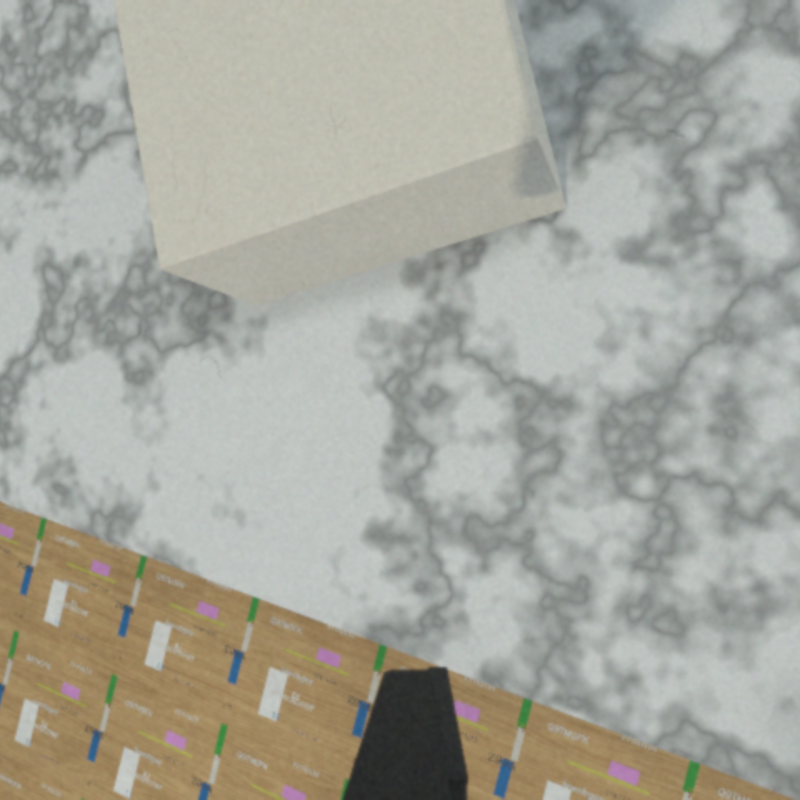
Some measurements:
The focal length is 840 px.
- distance from fingertips to pixel [250, 360] in m?
= 0.163
- To grab the box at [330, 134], do I steer left or right?
= left
- How far up or down in the gripper frame must the TCP shift to be aligned with the box in m?
= up 0.064
